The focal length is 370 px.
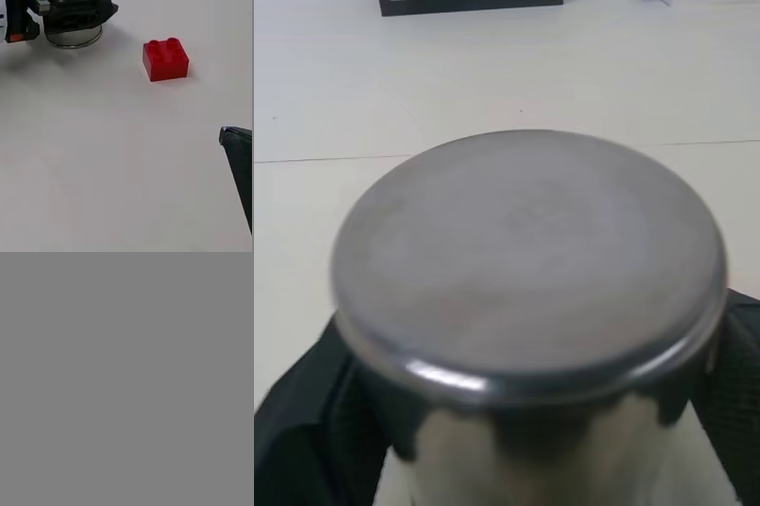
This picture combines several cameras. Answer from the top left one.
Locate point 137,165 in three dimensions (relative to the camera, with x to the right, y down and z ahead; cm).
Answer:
(0.7, 2.7, 26.1)

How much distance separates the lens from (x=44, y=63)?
33.7cm

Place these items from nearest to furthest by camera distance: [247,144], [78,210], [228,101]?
[247,144] → [78,210] → [228,101]

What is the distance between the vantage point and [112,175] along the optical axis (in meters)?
0.255

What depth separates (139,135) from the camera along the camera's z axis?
0.281 m

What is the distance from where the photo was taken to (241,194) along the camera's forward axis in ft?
0.331

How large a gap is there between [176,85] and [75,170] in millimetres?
117

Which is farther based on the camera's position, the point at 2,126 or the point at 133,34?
the point at 133,34

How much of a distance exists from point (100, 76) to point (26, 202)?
134mm

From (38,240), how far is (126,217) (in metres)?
0.055

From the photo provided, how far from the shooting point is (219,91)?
0.314 meters

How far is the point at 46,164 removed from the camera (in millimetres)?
259

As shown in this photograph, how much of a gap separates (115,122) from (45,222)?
0.096 meters

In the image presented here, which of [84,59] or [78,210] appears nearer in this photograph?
[78,210]

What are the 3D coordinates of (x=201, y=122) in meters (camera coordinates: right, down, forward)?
(0.055, -0.003, 0.291)

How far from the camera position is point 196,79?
12.73 inches

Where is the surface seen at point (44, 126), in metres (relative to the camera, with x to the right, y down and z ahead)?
(-0.063, 0.000, 0.285)

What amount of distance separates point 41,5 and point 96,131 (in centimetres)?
10.9

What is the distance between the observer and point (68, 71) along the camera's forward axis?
33.0 cm

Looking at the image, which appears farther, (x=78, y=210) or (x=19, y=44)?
(x=19, y=44)

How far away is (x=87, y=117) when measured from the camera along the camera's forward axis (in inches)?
11.48

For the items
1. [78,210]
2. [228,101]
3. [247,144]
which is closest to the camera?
[247,144]

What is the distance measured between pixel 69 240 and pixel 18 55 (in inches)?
7.69
